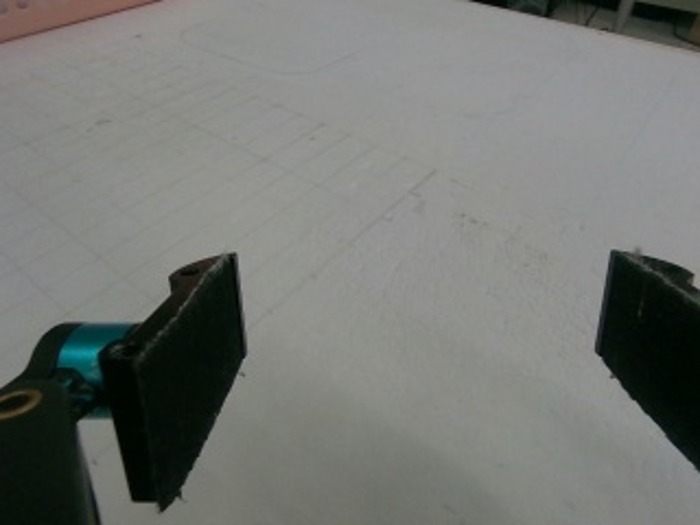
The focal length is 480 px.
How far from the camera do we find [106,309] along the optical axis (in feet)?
0.60

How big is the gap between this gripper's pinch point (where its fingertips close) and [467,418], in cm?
6.0

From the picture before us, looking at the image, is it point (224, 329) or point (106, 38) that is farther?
point (106, 38)

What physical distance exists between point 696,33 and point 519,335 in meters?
2.47

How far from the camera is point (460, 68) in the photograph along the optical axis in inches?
13.30

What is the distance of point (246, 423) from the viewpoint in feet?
0.49

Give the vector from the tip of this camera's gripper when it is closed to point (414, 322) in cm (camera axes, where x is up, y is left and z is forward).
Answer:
(-1.6, -1.0, 6.3)

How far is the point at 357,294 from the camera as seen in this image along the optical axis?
186mm

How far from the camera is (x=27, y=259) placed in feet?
0.67

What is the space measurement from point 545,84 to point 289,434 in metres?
0.29

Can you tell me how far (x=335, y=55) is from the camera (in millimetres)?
357

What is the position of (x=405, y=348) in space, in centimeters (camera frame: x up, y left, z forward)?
(-3.0, -2.0, 16.7)

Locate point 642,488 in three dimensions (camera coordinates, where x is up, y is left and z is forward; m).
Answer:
(-0.065, -0.083, 0.131)

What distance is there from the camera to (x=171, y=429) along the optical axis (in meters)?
0.07

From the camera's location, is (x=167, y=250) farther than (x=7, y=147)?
No

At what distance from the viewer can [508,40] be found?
14.81 inches

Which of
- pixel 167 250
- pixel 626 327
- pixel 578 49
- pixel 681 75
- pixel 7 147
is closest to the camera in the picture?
pixel 626 327

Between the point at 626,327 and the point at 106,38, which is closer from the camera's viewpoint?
the point at 626,327

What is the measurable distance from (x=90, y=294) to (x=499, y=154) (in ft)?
0.68

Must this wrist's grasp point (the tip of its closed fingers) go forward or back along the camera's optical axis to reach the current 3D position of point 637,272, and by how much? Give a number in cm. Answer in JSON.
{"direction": "back", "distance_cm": 2.5}

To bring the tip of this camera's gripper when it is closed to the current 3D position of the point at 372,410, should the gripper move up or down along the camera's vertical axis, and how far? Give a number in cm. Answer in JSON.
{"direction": "down", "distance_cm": 4.0}

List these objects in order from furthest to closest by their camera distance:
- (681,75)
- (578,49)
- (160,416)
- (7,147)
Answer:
(578,49)
(681,75)
(7,147)
(160,416)

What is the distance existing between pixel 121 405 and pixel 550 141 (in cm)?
26.2

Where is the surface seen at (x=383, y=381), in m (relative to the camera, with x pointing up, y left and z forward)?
(-0.040, -0.011, 0.158)

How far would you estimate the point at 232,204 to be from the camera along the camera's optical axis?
228mm

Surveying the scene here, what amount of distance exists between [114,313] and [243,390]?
0.206 ft
